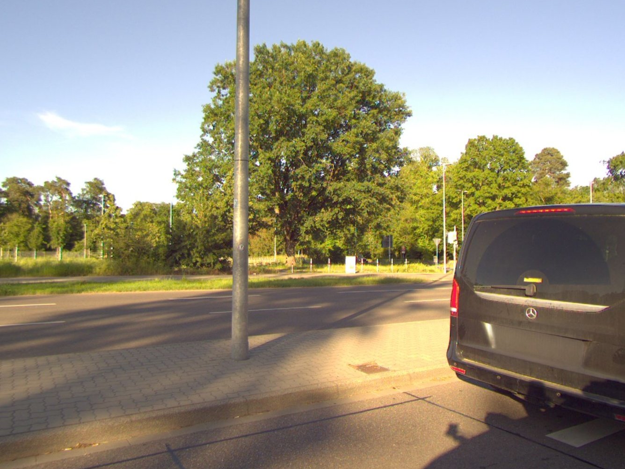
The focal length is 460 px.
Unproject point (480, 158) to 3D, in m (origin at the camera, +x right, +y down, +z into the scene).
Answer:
(27.74, -12.11, 78.58)

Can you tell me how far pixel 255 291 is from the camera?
14.8 m

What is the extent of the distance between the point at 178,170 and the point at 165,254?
19218 millimetres

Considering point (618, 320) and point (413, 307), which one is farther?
point (413, 307)

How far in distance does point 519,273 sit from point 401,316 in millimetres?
5893

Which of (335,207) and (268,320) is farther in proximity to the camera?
(335,207)

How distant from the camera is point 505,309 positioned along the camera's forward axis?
381 centimetres

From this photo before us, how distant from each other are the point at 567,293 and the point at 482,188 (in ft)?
259

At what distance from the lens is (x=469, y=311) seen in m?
4.12

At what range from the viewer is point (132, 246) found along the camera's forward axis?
25.4 metres

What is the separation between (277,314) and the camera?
9.54 m

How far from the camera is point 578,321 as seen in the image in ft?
11.1

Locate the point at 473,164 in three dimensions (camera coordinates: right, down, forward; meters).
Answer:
(26.85, -11.17, 79.20)

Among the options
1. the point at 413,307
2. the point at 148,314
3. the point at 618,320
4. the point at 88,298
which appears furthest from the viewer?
the point at 88,298

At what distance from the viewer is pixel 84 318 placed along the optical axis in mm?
8461

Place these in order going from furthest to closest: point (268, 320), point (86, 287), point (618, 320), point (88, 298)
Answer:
point (86, 287), point (88, 298), point (268, 320), point (618, 320)

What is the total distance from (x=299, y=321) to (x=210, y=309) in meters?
2.55

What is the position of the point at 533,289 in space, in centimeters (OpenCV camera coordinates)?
(173, 42, 373)

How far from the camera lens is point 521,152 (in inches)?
3017

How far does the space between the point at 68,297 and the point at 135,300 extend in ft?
7.11

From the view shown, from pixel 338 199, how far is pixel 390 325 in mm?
34422

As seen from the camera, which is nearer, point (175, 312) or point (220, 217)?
point (175, 312)

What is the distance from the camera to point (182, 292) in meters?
14.0
